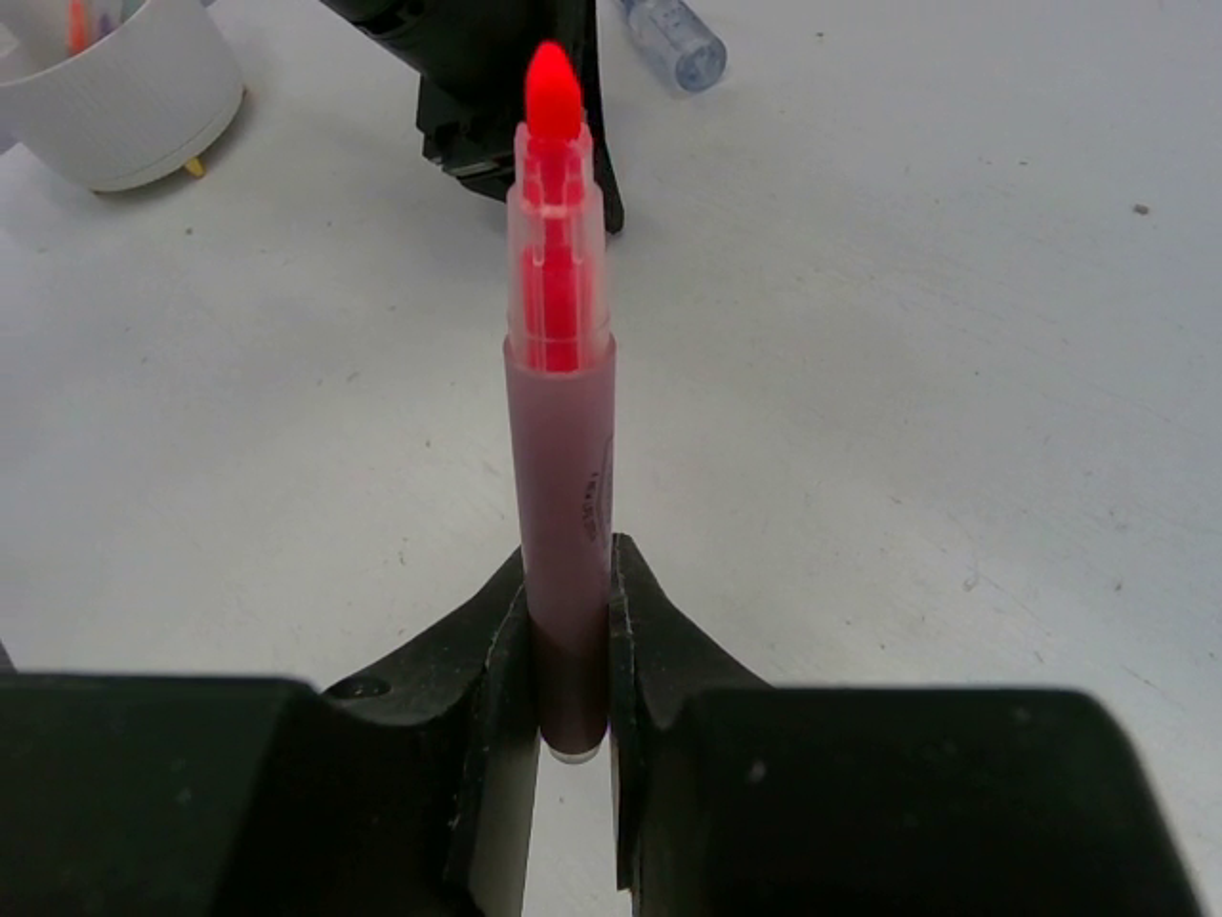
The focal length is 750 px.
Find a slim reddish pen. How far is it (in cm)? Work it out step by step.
Position in the image: (558, 344)
Opposite edges: (508, 401), (613, 401)
Size in pixels = 613 - 508 = 105 px
Physical size ~ 1.1 cm
Distance = focal length * physical size / size in pixels = 750 * 1.1 / 105 = 7.9 cm
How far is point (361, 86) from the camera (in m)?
0.516
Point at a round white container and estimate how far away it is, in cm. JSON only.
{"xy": [128, 109], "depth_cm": 44.4}
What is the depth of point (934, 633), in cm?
26.0
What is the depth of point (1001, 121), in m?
0.370
